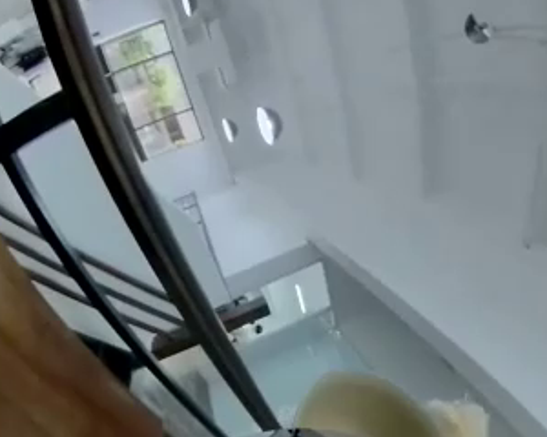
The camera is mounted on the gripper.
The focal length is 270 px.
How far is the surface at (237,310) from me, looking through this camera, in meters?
2.36m

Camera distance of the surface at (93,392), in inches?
18in

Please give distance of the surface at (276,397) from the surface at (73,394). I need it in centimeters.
365cm

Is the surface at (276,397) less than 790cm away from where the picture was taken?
yes

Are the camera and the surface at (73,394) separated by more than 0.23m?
yes

